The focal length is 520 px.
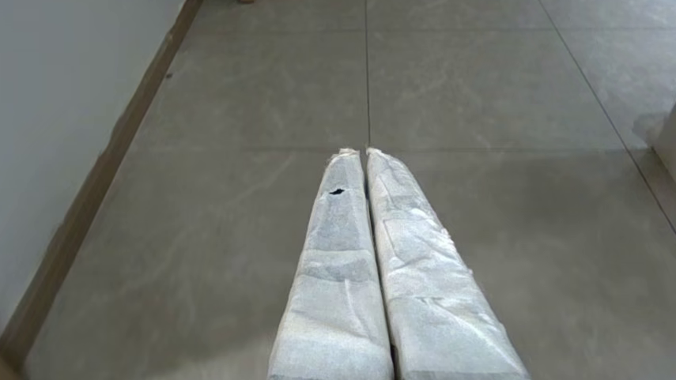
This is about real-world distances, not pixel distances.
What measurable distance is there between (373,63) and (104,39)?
0.74 m

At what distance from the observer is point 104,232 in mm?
1044

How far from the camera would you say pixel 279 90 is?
4.659 feet

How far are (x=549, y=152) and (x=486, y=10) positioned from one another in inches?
29.06

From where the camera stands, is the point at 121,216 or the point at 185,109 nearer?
the point at 121,216

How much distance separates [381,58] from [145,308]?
995mm

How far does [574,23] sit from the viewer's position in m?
1.69

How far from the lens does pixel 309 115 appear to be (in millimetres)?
1333

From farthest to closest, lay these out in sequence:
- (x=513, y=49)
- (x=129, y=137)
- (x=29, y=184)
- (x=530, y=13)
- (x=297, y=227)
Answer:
1. (x=530, y=13)
2. (x=513, y=49)
3. (x=129, y=137)
4. (x=297, y=227)
5. (x=29, y=184)

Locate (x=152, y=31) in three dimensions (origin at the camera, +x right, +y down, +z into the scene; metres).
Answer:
(-0.523, -0.444, 1.427)

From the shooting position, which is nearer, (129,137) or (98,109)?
(98,109)

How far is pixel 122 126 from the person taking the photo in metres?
1.23

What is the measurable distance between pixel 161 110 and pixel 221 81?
19.8cm

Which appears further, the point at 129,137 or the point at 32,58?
the point at 129,137

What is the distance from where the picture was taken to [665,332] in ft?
2.90

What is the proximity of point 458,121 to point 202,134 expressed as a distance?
25.42 inches

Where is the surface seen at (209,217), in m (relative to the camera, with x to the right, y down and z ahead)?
(-0.273, 0.059, 1.072)

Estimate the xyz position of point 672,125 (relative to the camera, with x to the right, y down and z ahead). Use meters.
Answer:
(0.733, -0.142, 1.155)

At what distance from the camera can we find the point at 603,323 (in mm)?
896

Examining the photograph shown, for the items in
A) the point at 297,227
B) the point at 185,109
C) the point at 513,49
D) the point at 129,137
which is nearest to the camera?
the point at 297,227

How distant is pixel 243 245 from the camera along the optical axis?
101.8cm

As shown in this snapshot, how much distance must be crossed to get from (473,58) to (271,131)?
0.66 m

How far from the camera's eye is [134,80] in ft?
4.26
